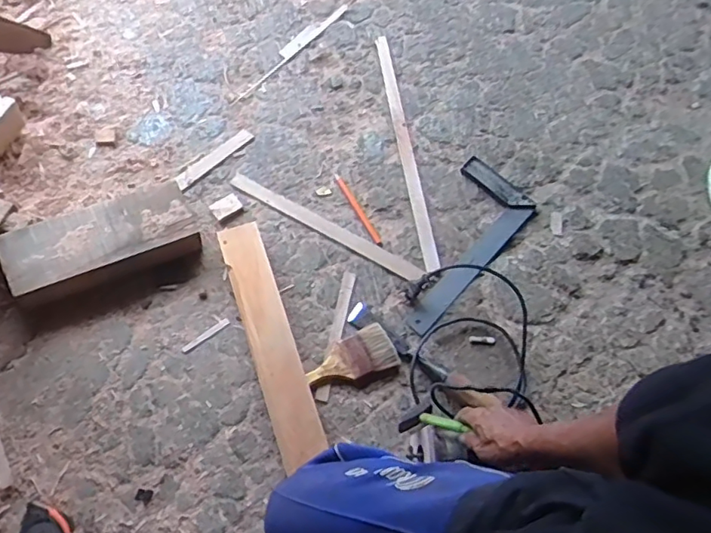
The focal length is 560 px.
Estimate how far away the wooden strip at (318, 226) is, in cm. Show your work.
Opposite edges: (233, 177), (420, 277)
Actual span ~ 39.0 cm
Span in pixels = sqrt((420 - 233)**2 + (277 - 177)**2) = 212 px
Distance from the camera = focal length * actual span / span in pixels = 560 * 39.0 / 212 = 103.0 cm
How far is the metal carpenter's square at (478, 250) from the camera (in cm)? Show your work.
Opposite edges: (526, 195), (410, 327)
Actual span ~ 32.2 cm
Span in pixels = sqrt((526 - 410)**2 + (327 - 195)**2) = 176 px
Distance from the camera = focal length * actual span / span in pixels = 560 * 32.2 / 176 = 102.5 cm
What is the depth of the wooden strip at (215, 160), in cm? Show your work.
Opposite edges: (177, 185), (249, 132)
Actual span ~ 17.2 cm
Span in pixels = sqrt((249 - 177)**2 + (185 - 132)**2) = 89 px
Distance from the camera = focal length * actual span / span in pixels = 560 * 17.2 / 89 = 108.2 cm
